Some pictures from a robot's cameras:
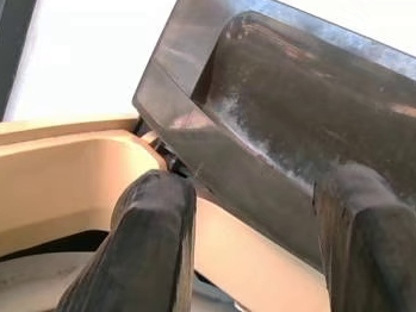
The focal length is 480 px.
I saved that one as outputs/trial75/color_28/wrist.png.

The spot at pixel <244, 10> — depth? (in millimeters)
399 millimetres

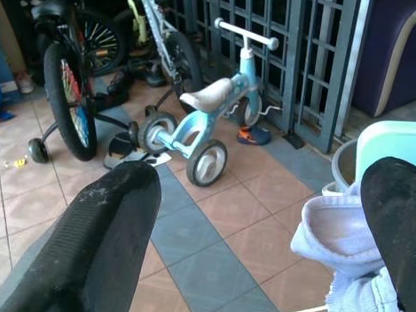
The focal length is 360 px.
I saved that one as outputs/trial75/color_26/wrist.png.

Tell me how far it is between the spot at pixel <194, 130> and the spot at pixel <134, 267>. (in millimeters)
1325 millimetres

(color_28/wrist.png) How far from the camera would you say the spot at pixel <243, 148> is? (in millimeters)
377 millimetres

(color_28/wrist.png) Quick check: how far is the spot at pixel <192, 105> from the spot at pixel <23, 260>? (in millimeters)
180 millimetres

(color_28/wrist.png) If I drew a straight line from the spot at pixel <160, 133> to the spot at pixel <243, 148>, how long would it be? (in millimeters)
77 millimetres

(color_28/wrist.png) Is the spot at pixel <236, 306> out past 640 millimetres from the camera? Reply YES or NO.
NO

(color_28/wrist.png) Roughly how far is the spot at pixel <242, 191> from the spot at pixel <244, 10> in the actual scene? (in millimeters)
149 millimetres

